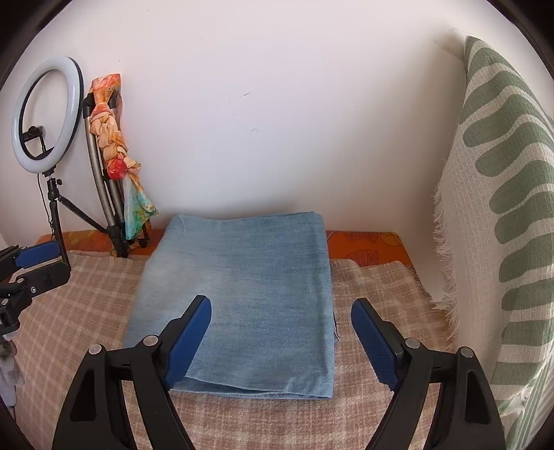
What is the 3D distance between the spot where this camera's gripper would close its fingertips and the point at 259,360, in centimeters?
10.5

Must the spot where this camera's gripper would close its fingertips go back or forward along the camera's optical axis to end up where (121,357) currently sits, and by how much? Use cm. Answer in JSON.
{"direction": "back", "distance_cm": 7.5}

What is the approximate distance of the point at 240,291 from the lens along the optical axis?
249mm

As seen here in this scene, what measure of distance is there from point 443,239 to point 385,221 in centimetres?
14.0

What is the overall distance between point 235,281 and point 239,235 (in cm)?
8.3

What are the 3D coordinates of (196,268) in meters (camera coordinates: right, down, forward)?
(-0.110, 0.040, 0.271)

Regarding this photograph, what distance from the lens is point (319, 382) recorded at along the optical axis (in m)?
0.168

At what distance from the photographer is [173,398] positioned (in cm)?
17.2

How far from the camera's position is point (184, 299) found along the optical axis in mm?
231

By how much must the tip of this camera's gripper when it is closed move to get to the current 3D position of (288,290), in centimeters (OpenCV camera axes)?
(1.0, 2.5, 11.8)

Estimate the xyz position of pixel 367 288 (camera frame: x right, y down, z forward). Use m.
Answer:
(0.123, 0.070, 0.274)

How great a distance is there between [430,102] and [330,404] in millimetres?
447

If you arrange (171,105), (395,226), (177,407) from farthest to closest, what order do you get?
1. (395,226)
2. (171,105)
3. (177,407)

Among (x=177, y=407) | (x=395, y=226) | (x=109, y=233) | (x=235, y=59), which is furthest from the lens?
(x=395, y=226)

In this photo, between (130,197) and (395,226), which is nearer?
(130,197)

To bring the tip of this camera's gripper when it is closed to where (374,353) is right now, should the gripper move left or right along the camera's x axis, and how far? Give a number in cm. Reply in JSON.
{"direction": "right", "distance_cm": 3.9}

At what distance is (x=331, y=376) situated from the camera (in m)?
0.171

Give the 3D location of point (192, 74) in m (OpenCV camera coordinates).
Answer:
(-0.122, -0.232, 0.220)

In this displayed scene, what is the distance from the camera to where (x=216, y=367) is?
18.0 cm

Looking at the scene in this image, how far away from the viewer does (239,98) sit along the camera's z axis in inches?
9.87

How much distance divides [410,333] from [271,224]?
0.855 feet

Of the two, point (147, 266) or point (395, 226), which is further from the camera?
point (395, 226)

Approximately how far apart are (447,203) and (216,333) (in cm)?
35.3

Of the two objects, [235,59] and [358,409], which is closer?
[358,409]

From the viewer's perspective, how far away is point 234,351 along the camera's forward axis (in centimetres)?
19.4

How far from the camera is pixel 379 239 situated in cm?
38.3

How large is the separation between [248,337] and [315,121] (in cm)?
29.4
